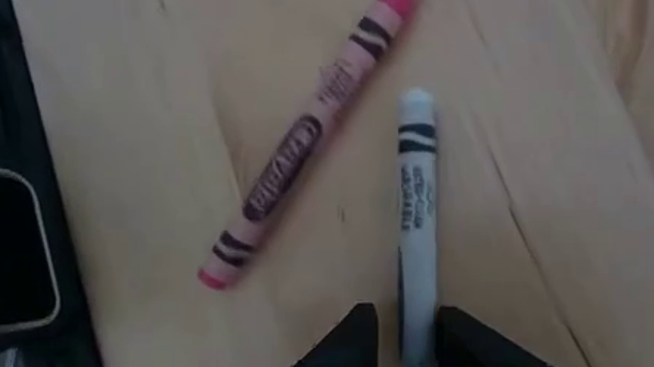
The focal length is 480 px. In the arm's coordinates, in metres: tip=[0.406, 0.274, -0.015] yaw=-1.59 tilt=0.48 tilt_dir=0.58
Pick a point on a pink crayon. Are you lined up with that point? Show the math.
Pink crayon: at (387, 15)
Going straight down, the gripper lands at: (412, 321)
Offset right in the image ≈ -0.003 m
Offset up in the image ≈ 0.067 m
Image right, in the arm's axes = (cos(yaw), sin(yaw)) = (cos(-1.59), sin(-1.59)) = (-0.019, -1.000)
Image up, in the arm's axes = (-sin(yaw), cos(yaw)) = (1.000, -0.019)
Move = offset right × image right + offset up × image up = -0.003 × (-0.019, -1.000) + 0.067 × (1.000, -0.019) = (0.067, 0.002) m
Goal = tip + move = (0.406, 0.274) + (0.067, 0.002) = (0.473, 0.276) m
Length of the move = √(0.067² + 0.002²) = 0.067 m
Lined up (within 0.02 m)? 0.067 ≥ 0.02, so no
